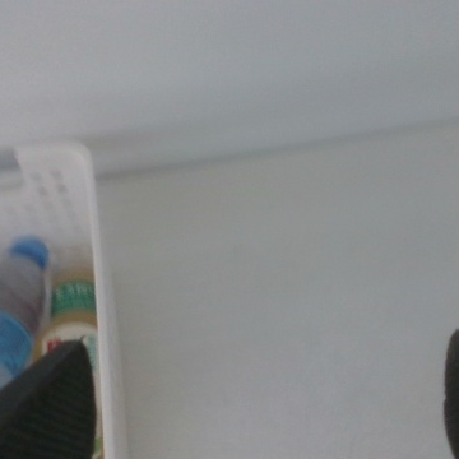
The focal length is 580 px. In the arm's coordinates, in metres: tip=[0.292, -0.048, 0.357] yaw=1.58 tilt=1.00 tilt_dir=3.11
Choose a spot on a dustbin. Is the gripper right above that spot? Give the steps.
Dustbin: at (78, 167)
Going straight down, the gripper lands: below the picture
Offset right in the picture: about -0.126 m
Offset up in the picture: about 0.264 m
Picture right, in the arm's axes = (cos(yaw), sin(yaw)) = (cos(1.58), sin(1.58)) = (-0.009, 1.000)
Picture up, in the arm's axes = (-sin(yaw), cos(yaw)) = (-1.000, -0.009)
Move = offset right * picture right + offset up * picture up = -0.126 * (-0.009, 1.000) + 0.264 * (-1.000, -0.009) = (-0.263, -0.128) m
Target = tip + move = (0.292, -0.048) + (-0.263, -0.128) = (0.029, -0.176) m
Distance to move = sqrt((-0.263)^2 + (-0.128)^2) = 0.292 m
Lined up (within 0.02 m)? 0.292 >= 0.02, so no
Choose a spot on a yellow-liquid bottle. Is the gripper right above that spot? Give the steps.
Yellow-liquid bottle: at (73, 320)
Going straight down, the gripper lands: below the picture
Offset right in the picture: about -0.124 m
Offset up in the picture: about 0.159 m
Picture right, in the arm's axes = (cos(yaw), sin(yaw)) = (cos(1.58), sin(1.58)) = (-0.009, 1.000)
Picture up, in the arm's axes = (-sin(yaw), cos(yaw)) = (-1.000, -0.009)
Move = offset right * picture right + offset up * picture up = -0.124 * (-0.009, 1.000) + 0.159 * (-1.000, -0.009) = (-0.158, -0.125) m
Target = tip + move = (0.292, -0.048) + (-0.158, -0.125) = (0.134, -0.173) m
Distance to move = sqrt((-0.158)^2 + (-0.125)^2) = 0.201 m
Lined up (within 0.02 m)? 0.201 >= 0.02, so no
